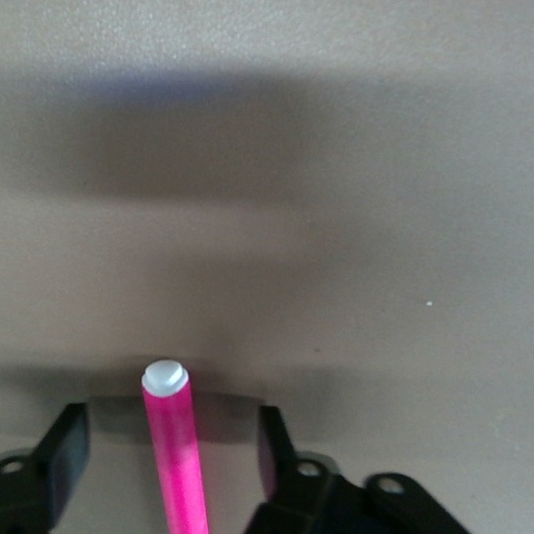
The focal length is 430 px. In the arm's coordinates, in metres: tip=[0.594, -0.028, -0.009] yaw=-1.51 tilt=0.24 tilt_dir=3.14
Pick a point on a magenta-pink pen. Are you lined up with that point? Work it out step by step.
Magenta-pink pen: at (176, 446)
Going straight down, the gripper lands at: (175, 425)
Error right in the image ≈ 0.001 m
Error up in the image ≈ 0.006 m, ignoring height (the point only appears below the landing spot because of the viewpoint)
Image right, in the arm's axes = (cos(yaw), sin(yaw)) = (cos(-1.51), sin(-1.51)) = (0.061, -0.998)
Image up, in the arm's axes = (-sin(yaw), cos(yaw)) = (0.998, 0.061)
Move = error right × image right + error up × image up = 0.001 × (0.061, -0.998) + 0.006 × (0.998, 0.061) = (0.006, -0.001) m
Goal = tip + move = (0.594, -0.028) + (0.006, -0.001) = (0.600, -0.029) m
Distance to move = √(0.006² + (-0.001)²) = 0.006 m
Lined up (within 0.02 m)? 0.006 < 0.02, so yes
